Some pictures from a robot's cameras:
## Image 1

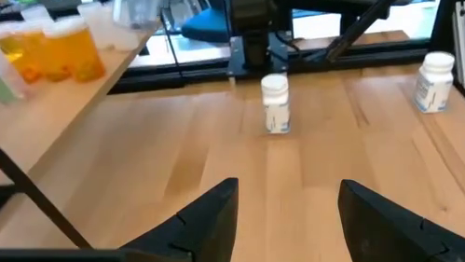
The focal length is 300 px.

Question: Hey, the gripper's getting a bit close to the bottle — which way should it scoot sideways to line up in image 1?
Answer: Right.

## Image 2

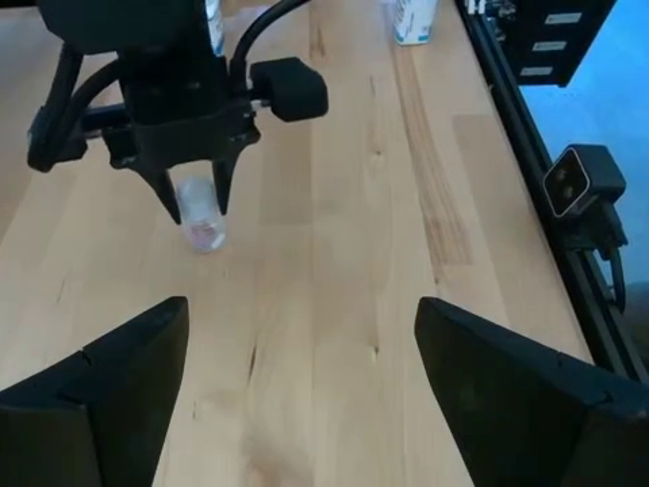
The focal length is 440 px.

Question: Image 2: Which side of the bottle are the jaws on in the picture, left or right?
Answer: Right.

